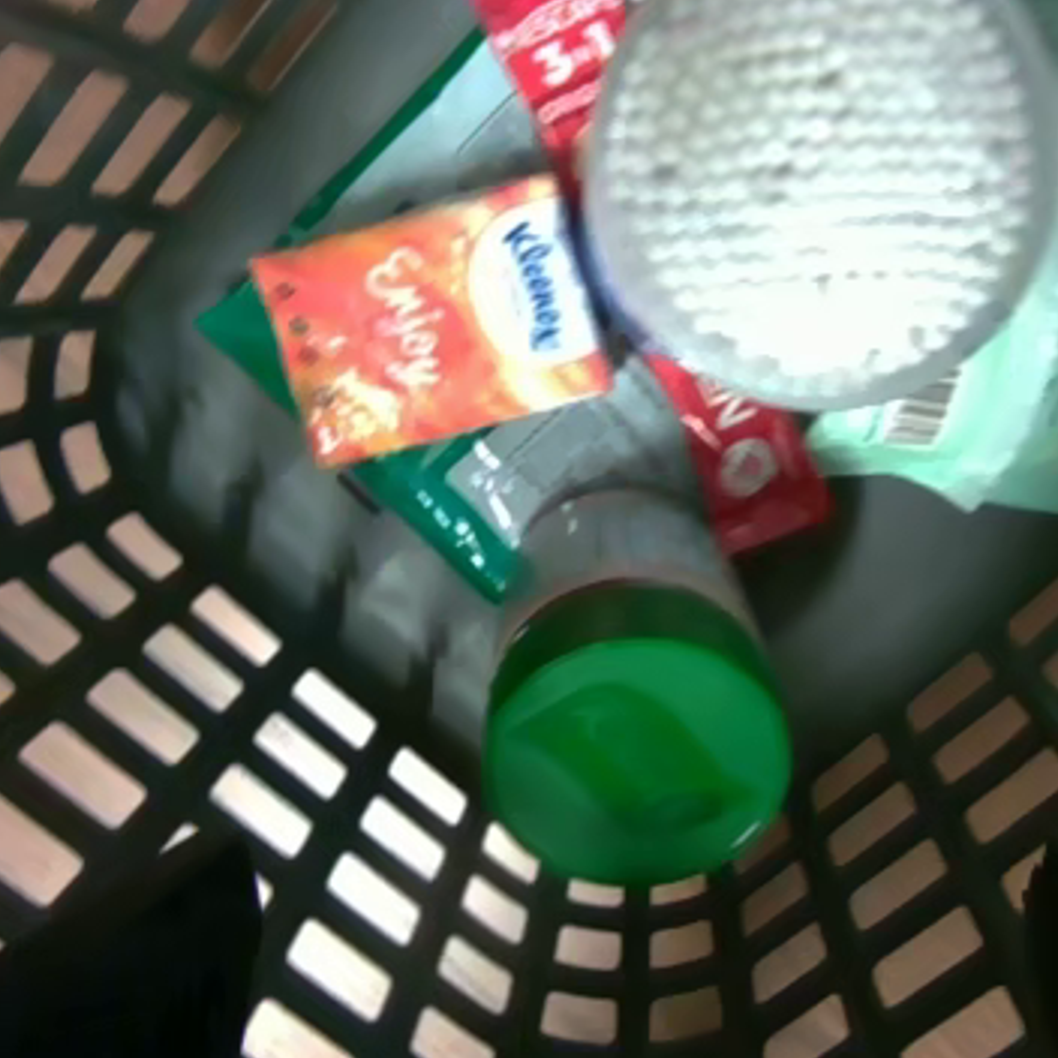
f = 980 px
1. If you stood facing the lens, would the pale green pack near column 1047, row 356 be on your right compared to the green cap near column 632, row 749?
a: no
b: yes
a
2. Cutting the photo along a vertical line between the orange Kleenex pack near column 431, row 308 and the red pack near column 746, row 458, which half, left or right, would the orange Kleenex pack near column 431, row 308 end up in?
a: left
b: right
a
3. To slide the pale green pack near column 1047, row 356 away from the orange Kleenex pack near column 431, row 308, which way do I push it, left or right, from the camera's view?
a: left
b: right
b
